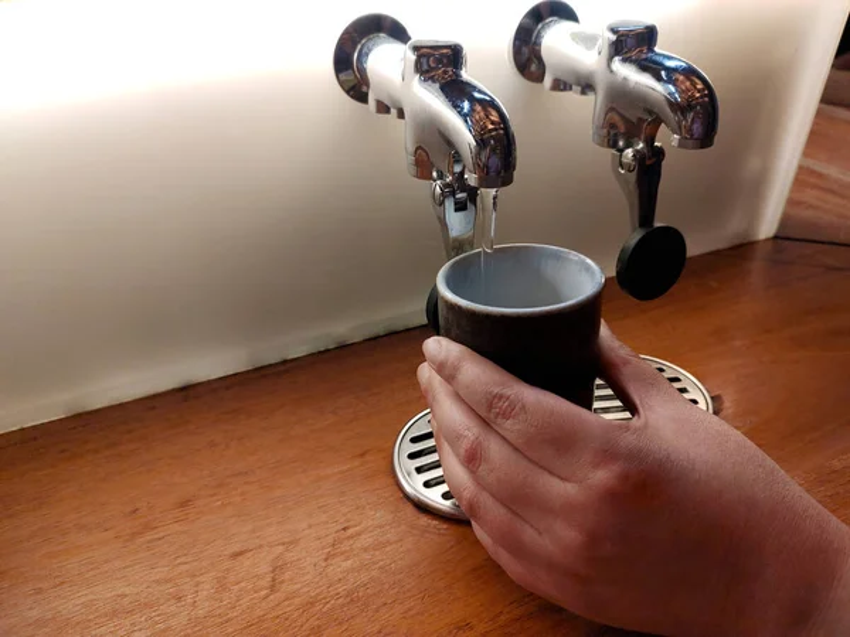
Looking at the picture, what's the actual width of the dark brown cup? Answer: 0.077 meters.
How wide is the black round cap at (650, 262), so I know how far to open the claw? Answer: 0.043 meters.
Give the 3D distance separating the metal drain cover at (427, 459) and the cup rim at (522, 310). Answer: 0.173 meters.
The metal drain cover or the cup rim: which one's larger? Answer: The metal drain cover.
